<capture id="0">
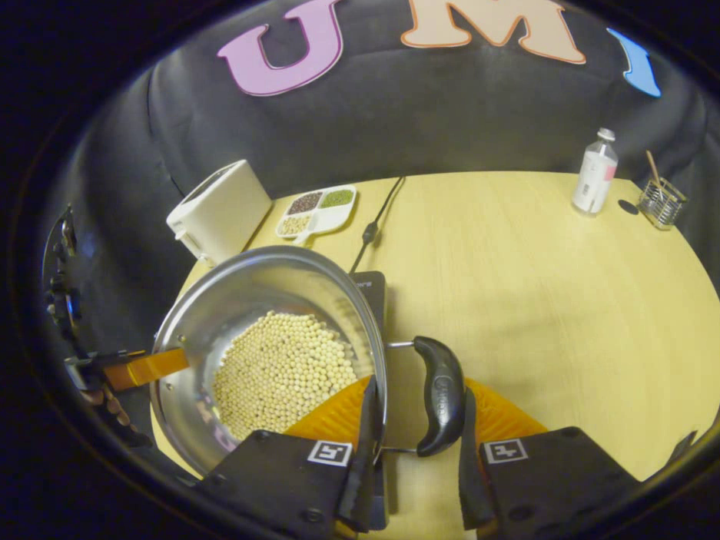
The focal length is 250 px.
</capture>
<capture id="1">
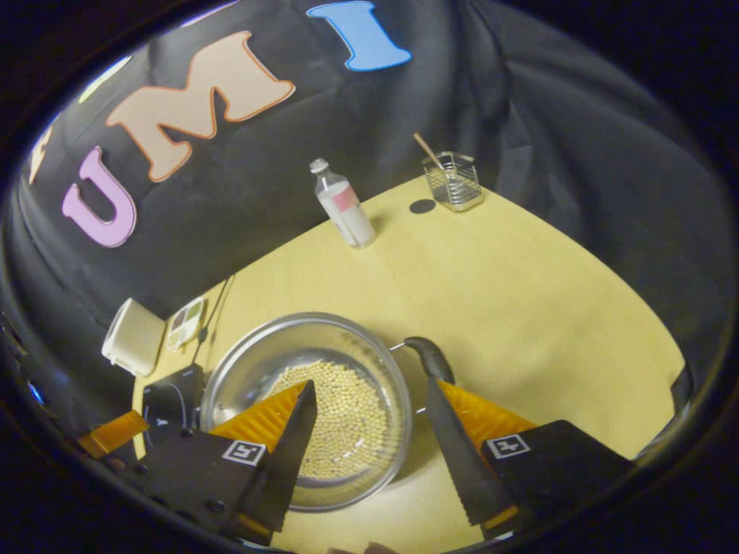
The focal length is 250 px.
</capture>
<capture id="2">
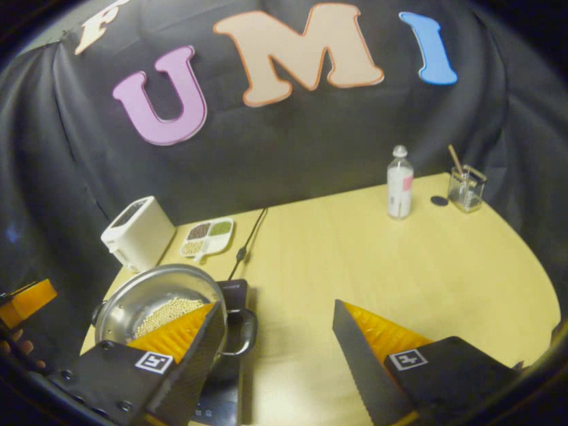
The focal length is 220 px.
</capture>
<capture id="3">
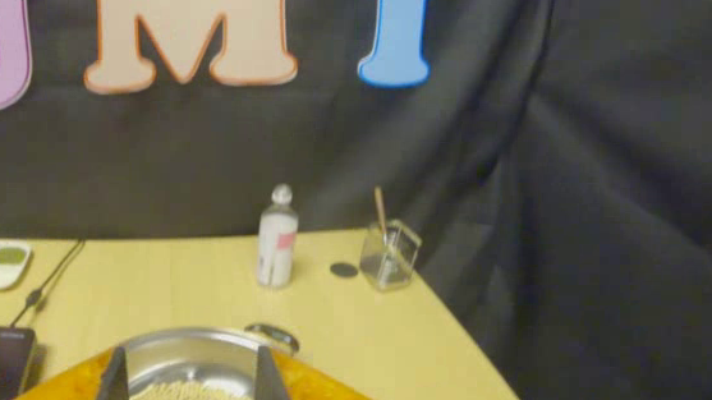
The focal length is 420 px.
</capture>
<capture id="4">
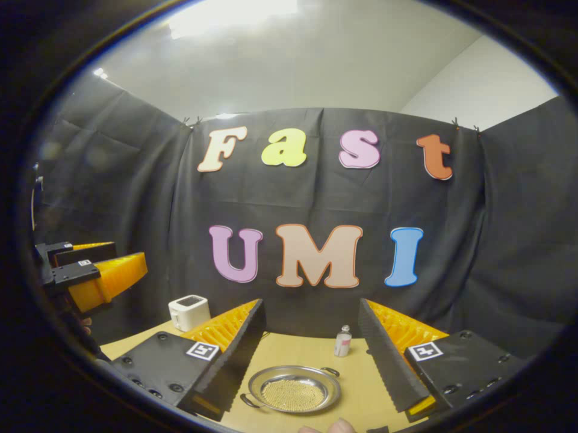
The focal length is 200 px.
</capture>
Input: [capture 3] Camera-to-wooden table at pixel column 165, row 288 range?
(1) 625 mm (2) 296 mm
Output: 1
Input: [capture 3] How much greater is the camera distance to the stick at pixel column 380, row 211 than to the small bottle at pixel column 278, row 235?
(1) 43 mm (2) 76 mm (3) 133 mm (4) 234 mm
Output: 3
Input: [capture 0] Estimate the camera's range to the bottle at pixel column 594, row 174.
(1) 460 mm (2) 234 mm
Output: 2
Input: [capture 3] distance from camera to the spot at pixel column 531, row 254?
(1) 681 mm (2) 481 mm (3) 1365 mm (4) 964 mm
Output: 4
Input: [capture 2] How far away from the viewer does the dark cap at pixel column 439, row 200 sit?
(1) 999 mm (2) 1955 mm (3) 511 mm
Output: 3
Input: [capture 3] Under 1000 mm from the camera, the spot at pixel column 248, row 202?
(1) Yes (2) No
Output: 1
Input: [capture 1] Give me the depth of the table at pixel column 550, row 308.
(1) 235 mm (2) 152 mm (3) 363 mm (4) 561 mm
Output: 1
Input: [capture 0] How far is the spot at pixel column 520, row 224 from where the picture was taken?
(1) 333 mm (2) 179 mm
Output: 1
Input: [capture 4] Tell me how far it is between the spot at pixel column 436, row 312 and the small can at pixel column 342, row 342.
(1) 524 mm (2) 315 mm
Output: 1
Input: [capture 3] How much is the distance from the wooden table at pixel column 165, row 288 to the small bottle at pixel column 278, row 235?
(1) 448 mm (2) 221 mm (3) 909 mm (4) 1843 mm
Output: 2
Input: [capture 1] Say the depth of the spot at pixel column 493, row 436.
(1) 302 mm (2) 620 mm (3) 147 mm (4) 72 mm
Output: 4
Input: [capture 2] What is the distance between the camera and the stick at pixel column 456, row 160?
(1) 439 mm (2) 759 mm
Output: 1
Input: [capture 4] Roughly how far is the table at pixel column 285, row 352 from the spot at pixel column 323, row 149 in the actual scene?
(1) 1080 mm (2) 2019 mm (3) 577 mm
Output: 1
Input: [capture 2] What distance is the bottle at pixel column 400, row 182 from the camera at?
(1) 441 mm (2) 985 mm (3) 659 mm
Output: 1
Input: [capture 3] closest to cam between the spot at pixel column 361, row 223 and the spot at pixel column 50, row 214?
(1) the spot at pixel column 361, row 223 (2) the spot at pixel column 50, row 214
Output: 2
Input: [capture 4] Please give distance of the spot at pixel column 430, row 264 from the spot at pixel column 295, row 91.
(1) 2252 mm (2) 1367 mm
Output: 1
